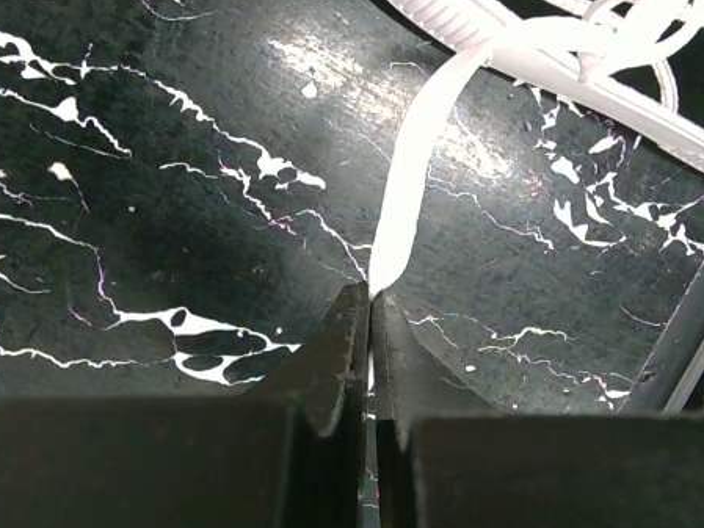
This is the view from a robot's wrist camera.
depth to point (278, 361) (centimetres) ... 24.4
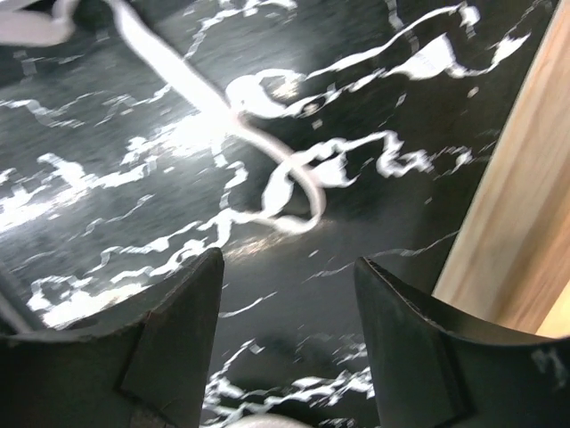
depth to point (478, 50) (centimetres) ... 13.7
